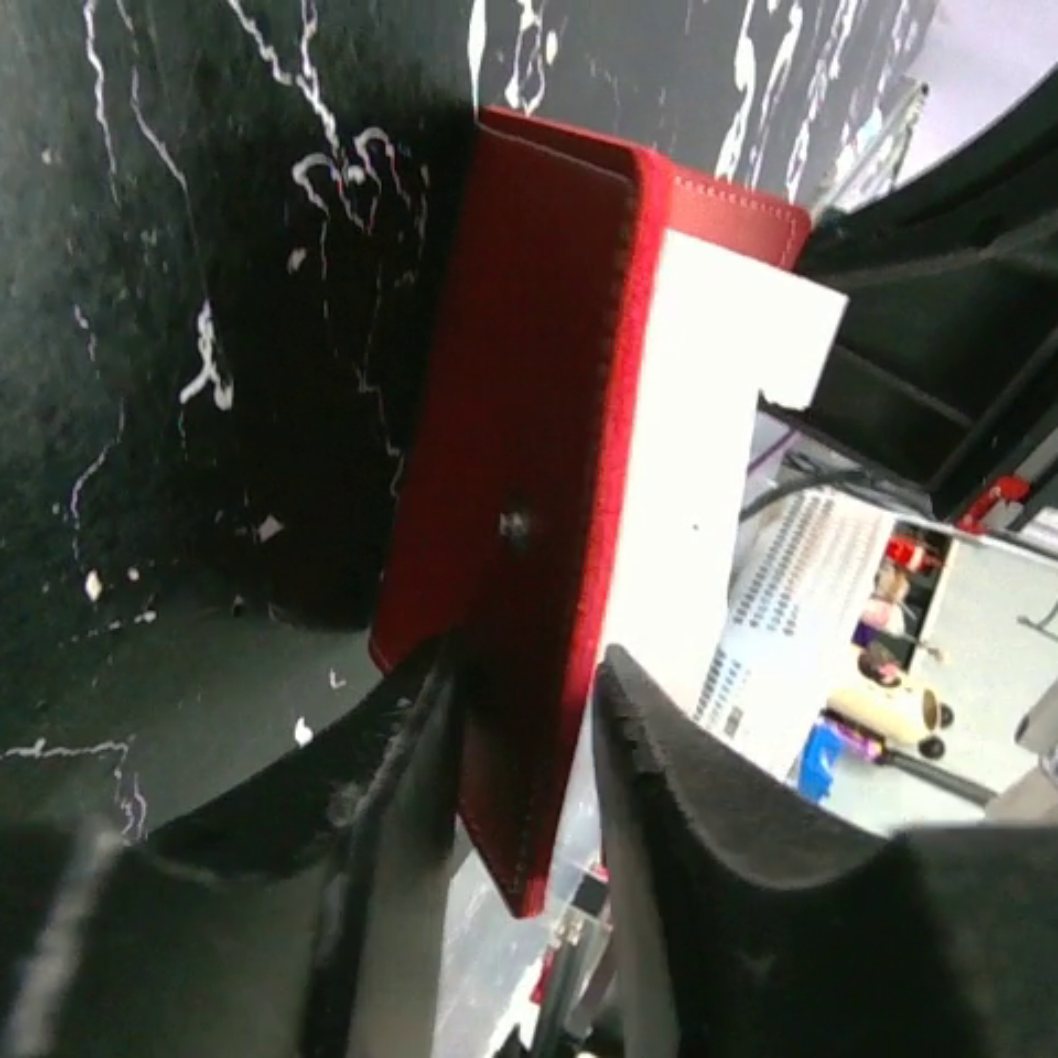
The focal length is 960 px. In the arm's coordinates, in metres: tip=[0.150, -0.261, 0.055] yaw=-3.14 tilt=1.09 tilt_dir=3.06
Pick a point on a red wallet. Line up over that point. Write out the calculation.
Red wallet: pixel (503, 538)
Spot straight below the gripper: (301, 548)
Error right in the picture: about 0.006 m
Error up in the picture: about 0.018 m
Picture right, in the arm's axes = (cos(yaw), sin(yaw)) = (cos(-3.14), sin(-3.14)) = (-1.000, -0.002)
Picture up, in the arm's axes = (-sin(yaw), cos(yaw)) = (0.002, -1.000)
Move = error right * picture right + error up * picture up = 0.006 * (-1.000, -0.002) + 0.018 * (0.002, -1.000) = (-0.006, -0.018) m
Target = tip + move = (0.150, -0.261) + (-0.006, -0.018) = (0.144, -0.279) m
Length of the move = sqrt((-0.006)^2 + (-0.018)^2) = 0.019 m
Already lined up (within 0.02 m)? 0.019 < 0.02, so yes
